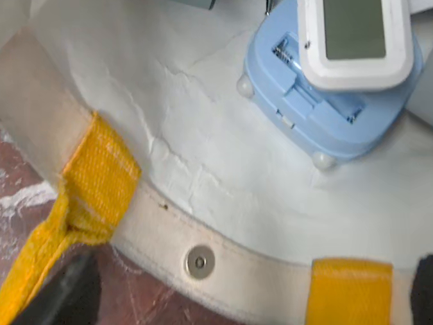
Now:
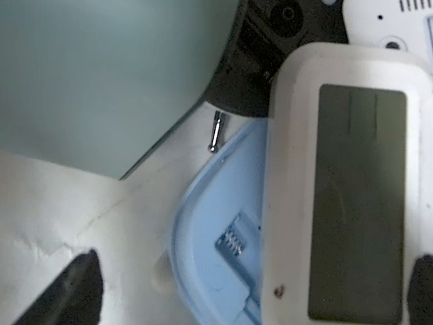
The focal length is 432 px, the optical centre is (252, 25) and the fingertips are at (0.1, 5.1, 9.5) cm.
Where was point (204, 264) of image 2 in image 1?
[267, 61]
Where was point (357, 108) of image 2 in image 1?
out of view
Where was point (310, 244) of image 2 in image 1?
[324, 19]
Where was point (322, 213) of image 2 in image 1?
[330, 2]
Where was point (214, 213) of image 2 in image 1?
[270, 34]
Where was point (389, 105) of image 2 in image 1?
out of view
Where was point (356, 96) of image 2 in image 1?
out of view
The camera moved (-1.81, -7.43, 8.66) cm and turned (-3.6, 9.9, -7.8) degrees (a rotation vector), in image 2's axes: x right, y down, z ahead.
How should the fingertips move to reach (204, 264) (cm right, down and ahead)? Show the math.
In image 1: (267, 61)
Lens distortion: small
Corrected for the turn = (267, 61) rotated by (3.6, -9.9, 7.8) degrees = (189, 31)
Shift in y = 31 − 264 = -233 px
Pixels from centre = 31 − 25 = 6 px
Depth = (focal length × move down − pixels from centre × move ahead) ÷ shift = (432 × (-7.43) − 6 × 8.66) ÷ (-233) = (-3209.76 − 51.96) ÷ (-233) = -3261.72 ÷ (-233) = 14.0 cm
Right of the camera ≈ -1.5 cm
Down from the camera ≈ 7.2 cm
From the fingertips = (right, down, depth) − fingertips = (-1.5, 7.2, 14.0) − (0.1, 5.1, 9.5) = (-1.6, 2.1, 4.5) cm
Would closing now pinch that exact spot? no
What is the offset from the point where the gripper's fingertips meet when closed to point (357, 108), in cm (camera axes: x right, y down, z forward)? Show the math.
In image 1: out of view, so can't triangulate
Estimated depth ≈ 13.6 cm
Right of the camera ≈ 3.3 cm
Down from the camera ≈ 2.4 cm
From the fingertips = (right, down, depth) − fingertips = (3.3, 2.4, 13.6) − (0.1, 5.1, 9.5) = (3.2, -2.7, 4.1) cm
Would closing now pinch that exact spot? no
